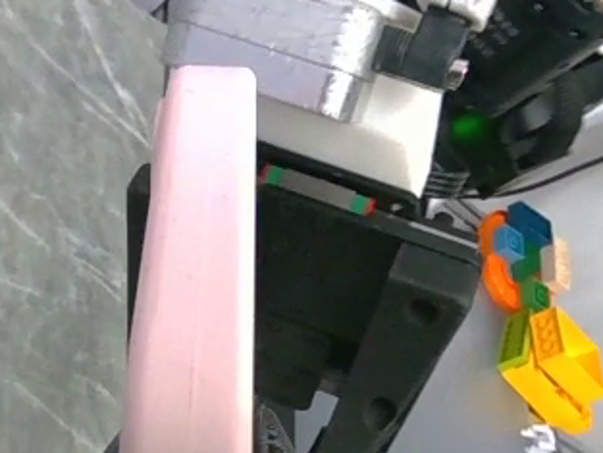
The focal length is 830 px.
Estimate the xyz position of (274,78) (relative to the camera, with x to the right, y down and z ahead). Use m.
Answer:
(-0.006, -0.029, 0.170)

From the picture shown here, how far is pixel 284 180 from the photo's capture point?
21.4 centimetres

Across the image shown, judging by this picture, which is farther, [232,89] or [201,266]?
[232,89]

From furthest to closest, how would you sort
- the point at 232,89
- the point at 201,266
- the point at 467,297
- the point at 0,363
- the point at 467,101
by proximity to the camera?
1. the point at 0,363
2. the point at 467,101
3. the point at 467,297
4. the point at 232,89
5. the point at 201,266

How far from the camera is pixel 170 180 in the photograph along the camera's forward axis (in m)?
0.09

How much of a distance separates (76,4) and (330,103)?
20.04 inches

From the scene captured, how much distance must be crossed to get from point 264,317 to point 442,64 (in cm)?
10.1

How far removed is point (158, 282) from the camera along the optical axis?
0.08m

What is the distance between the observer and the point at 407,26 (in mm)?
176

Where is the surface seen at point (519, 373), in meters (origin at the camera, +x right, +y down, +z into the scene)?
(0.226, 0.154, 0.872)

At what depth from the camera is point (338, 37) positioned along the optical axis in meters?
0.17

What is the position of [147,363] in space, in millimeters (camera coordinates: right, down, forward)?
(-15, 13, 78)

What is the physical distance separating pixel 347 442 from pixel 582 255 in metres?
1.24

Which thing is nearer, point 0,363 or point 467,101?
point 467,101

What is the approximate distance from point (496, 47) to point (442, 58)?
88 millimetres

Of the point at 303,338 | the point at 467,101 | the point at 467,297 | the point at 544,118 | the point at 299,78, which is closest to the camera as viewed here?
the point at 299,78

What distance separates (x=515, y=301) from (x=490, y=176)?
649 millimetres

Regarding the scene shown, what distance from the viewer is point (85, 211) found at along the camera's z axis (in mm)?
528

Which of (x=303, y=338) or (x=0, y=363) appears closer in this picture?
(x=303, y=338)

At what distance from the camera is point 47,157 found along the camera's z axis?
1.721 feet

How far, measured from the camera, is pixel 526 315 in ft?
3.04

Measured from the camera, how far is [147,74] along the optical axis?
0.65m

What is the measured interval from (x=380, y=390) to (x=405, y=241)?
41 mm
